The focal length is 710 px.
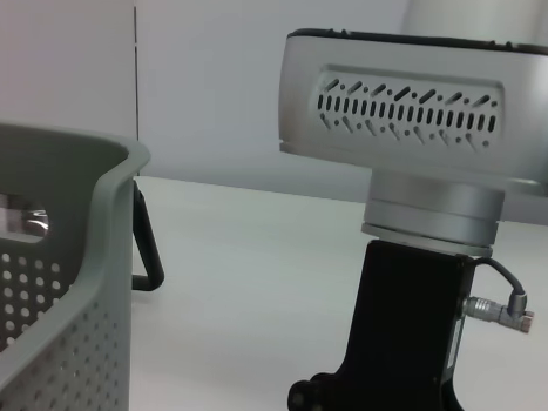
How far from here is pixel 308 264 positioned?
678 millimetres

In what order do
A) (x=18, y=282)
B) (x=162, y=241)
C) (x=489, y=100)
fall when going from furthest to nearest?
(x=162, y=241)
(x=18, y=282)
(x=489, y=100)

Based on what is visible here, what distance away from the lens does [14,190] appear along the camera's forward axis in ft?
1.224

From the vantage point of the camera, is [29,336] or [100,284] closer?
[29,336]

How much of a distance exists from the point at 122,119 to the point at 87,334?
2.104 ft

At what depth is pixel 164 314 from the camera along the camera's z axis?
57.1 centimetres

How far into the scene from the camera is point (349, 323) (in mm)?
573

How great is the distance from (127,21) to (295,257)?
0.380 metres

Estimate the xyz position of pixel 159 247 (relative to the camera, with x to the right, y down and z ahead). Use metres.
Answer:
(-0.113, 0.041, 0.699)

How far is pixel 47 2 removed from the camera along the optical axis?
28.97 inches

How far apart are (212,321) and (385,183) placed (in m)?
0.320

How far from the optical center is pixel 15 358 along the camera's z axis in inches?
8.88

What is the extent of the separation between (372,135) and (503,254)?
1.712ft

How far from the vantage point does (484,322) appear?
0.588m

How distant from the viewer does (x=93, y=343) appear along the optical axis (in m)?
0.297

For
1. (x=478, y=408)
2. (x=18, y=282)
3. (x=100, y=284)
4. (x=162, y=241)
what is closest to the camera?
(x=100, y=284)

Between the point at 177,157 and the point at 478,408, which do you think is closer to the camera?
the point at 478,408

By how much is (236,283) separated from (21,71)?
1.031 ft

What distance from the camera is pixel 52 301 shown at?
38.4 cm

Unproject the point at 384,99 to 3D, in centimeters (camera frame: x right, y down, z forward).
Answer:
(3.9, -3.7, 25.2)

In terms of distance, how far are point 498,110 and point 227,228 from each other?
537 millimetres

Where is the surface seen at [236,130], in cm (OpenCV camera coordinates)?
(-4.8, -9.5, 90.8)

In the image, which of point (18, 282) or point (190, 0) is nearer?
point (18, 282)
